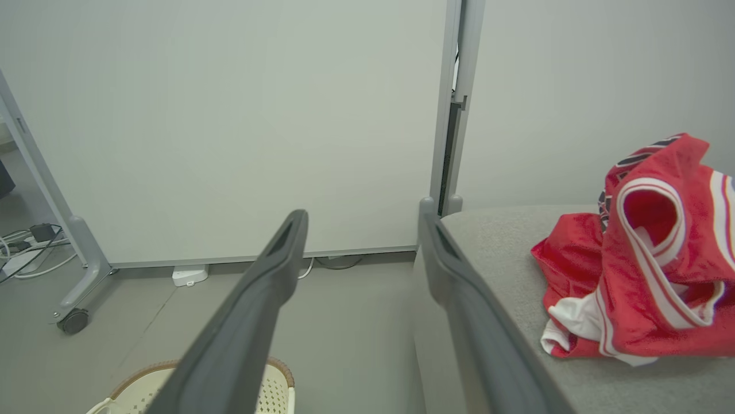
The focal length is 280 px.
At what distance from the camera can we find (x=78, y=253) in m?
0.743

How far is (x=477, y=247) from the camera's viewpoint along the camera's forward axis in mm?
396

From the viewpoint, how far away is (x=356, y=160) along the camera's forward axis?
692mm

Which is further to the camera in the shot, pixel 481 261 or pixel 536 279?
pixel 481 261

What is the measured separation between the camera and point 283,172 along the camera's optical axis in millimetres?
693

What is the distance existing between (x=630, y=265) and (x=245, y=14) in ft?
2.266

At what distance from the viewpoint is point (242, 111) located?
618mm

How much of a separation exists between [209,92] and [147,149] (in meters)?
0.213

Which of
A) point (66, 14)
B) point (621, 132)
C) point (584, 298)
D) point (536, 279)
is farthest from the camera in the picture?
point (621, 132)

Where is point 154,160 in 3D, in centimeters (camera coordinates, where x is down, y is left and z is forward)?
(-10.4, 50.1, 65.5)

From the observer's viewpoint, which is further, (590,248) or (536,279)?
(536,279)

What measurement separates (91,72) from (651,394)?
971 millimetres

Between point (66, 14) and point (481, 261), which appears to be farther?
point (66, 14)

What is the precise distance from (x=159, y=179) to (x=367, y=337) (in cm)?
63.5

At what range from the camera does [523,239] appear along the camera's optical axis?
1.289ft

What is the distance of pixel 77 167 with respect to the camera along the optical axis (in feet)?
2.124

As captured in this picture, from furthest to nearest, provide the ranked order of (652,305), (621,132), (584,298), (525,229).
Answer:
(621,132), (525,229), (584,298), (652,305)

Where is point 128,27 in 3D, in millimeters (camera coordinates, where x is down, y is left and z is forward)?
(-348, 466, 524)

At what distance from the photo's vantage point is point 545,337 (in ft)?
0.812

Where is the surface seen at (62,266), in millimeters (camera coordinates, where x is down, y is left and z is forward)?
(211, 1027, 897)

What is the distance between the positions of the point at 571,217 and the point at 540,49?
0.468 m

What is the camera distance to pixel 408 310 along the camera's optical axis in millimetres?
729

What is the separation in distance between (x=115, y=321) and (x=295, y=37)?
83.4 cm
